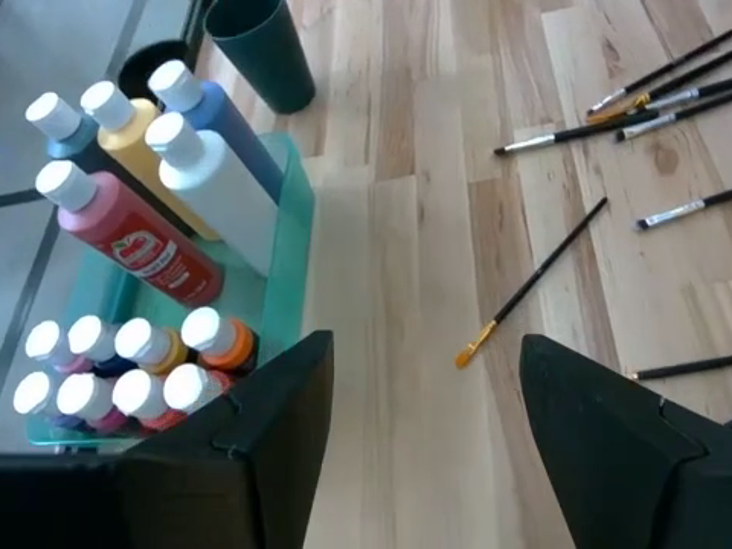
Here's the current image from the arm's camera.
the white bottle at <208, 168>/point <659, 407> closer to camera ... Point <659, 407>
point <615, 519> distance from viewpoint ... 69mm
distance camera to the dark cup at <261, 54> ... 455mm
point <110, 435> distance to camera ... 333mm
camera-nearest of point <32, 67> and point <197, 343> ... Point <197, 343>
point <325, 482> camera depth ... 340mm
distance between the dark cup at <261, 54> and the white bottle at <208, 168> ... 192mm
